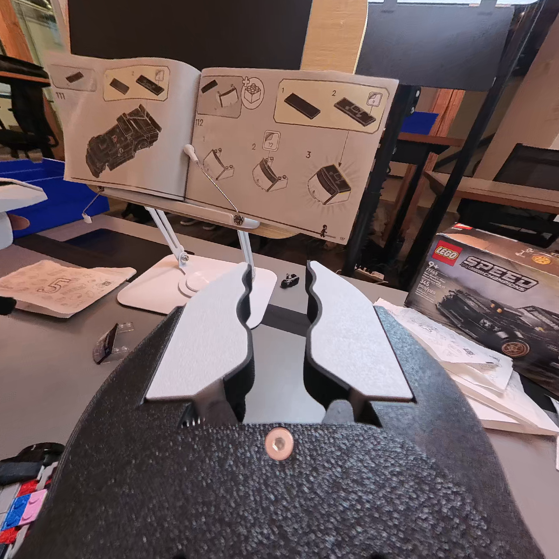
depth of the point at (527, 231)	1.568 m
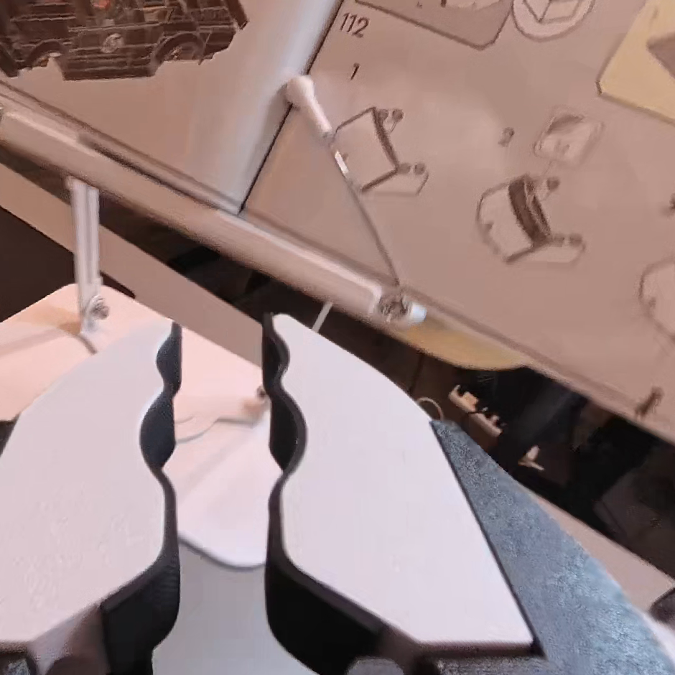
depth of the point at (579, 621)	0.071 m
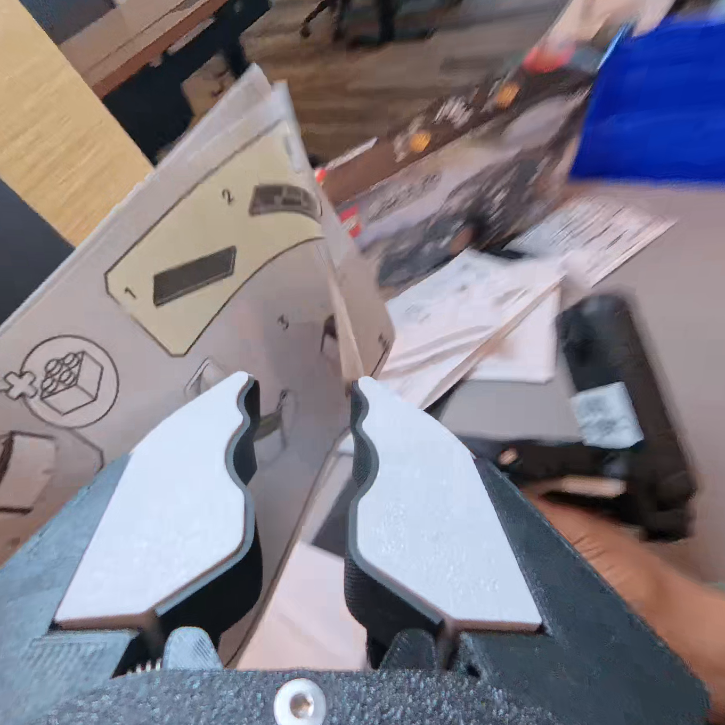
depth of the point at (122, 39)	1.444 m
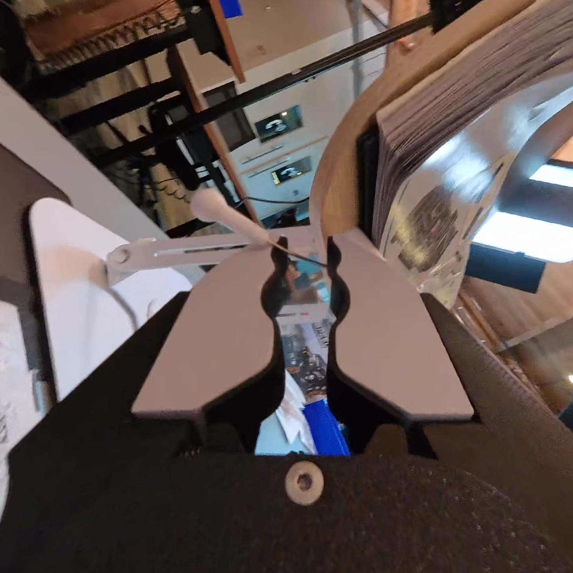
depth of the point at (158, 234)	0.371 m
